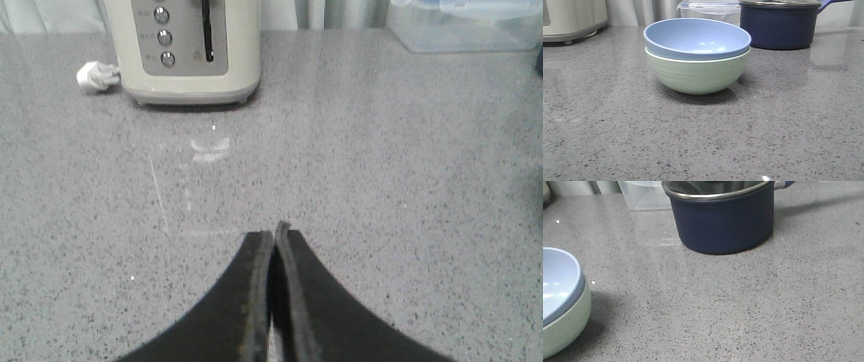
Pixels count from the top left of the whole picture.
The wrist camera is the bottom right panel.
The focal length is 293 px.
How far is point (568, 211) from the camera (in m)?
0.642
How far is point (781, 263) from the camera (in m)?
0.411
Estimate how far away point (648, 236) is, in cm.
51.5
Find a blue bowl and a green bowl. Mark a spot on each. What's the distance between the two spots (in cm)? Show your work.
Blue bowl: at (557, 284), depth ≈ 36.4 cm
Green bowl: at (564, 324), depth ≈ 28.9 cm
Gap across the image ≈ 6.7 cm
Depth gap = 36.4 − 28.9 = 7.5 cm
Straight-line distance = √(gap across the image² + depth gap²) = √(6.7² + 7.5²) = 10.1 cm
